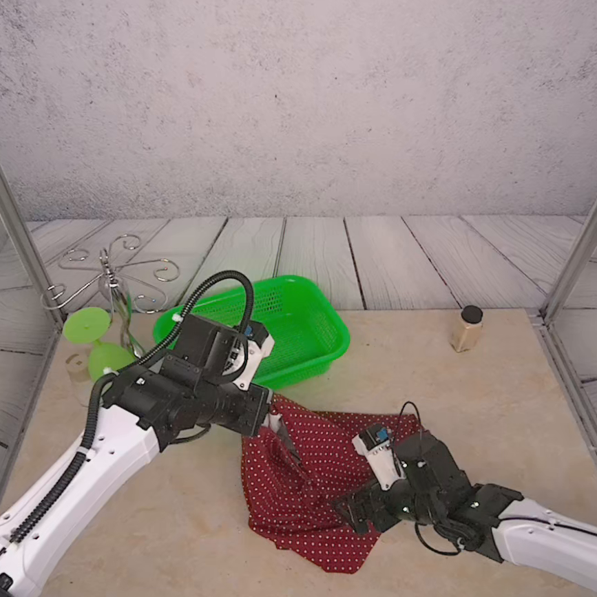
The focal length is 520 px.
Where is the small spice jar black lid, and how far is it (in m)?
(463, 339), 1.124 m
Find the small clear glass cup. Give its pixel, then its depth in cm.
(78, 369), 99.9 cm
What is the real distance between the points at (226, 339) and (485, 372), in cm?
73.8
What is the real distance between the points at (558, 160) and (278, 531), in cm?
85.9
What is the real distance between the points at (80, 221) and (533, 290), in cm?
103.6
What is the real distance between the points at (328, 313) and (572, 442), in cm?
54.0
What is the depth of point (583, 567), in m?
0.513
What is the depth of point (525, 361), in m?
1.142
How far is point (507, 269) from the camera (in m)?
1.186
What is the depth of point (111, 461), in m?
0.477
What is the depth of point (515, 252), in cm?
115.3
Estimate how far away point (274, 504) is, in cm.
87.8
